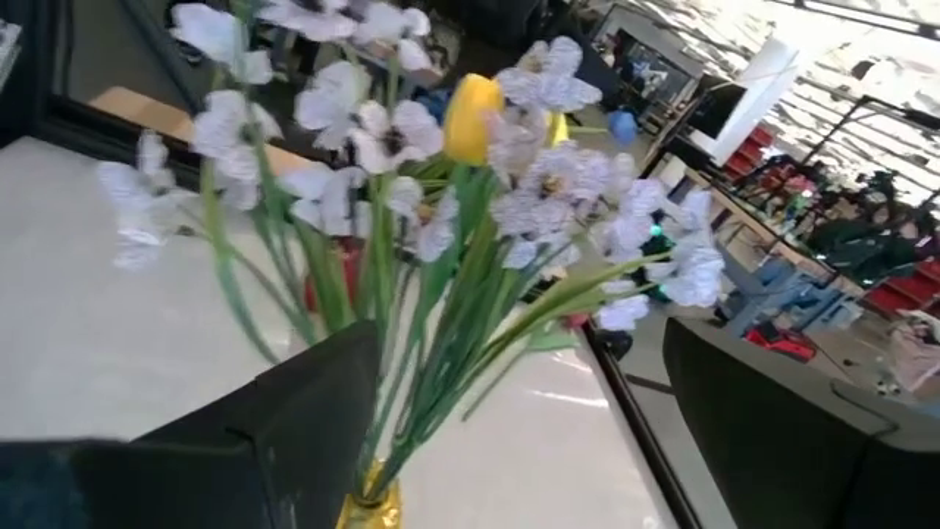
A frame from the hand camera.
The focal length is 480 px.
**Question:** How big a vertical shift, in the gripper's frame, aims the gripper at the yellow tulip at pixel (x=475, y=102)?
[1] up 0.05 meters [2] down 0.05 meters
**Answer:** [1]

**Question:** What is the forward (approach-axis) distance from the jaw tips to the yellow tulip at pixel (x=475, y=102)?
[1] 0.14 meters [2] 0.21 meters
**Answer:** [1]

